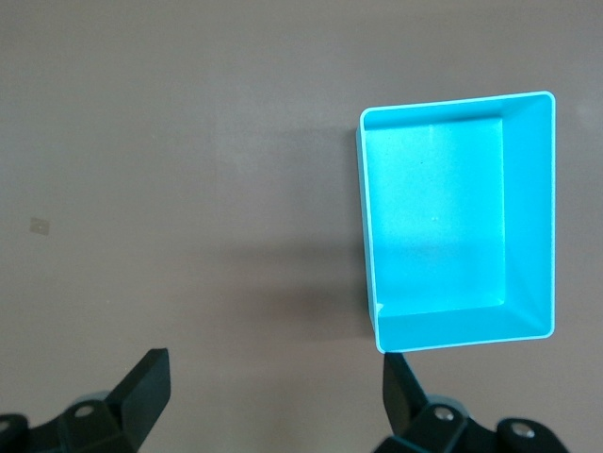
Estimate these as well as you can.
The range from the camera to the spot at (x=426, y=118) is 511 mm.
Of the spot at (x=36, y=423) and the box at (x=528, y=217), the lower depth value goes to the box at (x=528, y=217).
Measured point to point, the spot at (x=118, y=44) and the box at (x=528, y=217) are 636 mm apart.
